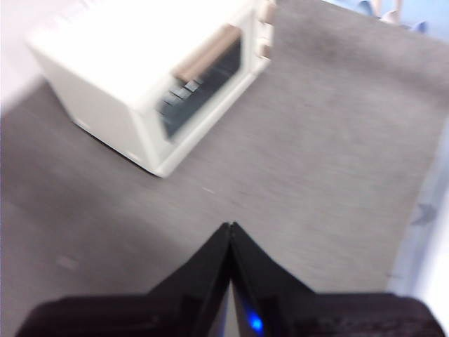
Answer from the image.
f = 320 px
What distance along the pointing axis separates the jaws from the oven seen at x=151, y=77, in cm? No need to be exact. Around 32 cm forward.
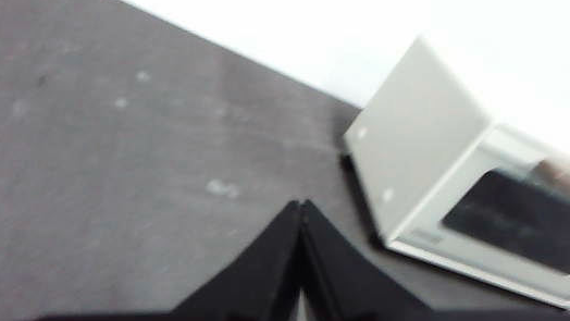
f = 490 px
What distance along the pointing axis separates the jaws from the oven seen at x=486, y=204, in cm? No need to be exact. Around 34 cm forward.
